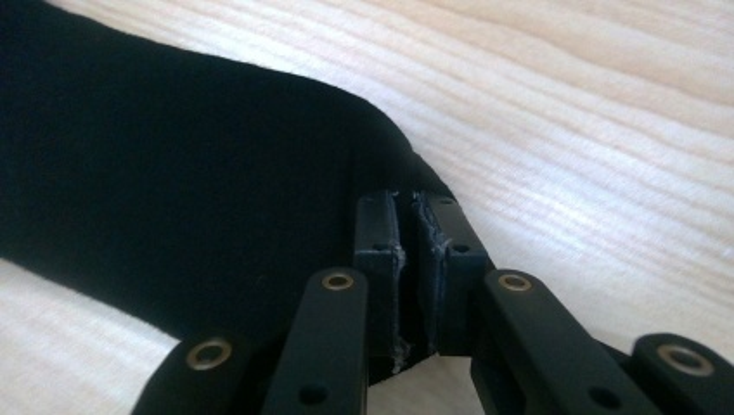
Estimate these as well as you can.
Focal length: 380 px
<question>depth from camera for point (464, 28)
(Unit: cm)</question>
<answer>The depth is 13.8 centimeters.</answer>
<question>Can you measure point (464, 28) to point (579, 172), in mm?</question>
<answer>Around 66 millimeters.</answer>
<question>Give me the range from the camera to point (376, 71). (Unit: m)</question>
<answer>Roughly 0.135 meters from the viewpoint.</answer>
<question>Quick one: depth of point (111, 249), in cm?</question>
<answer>Estimated at 10.5 centimeters.</answer>
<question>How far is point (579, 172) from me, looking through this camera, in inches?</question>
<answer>Close to 4.8 inches.</answer>
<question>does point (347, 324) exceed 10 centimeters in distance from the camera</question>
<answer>no</answer>
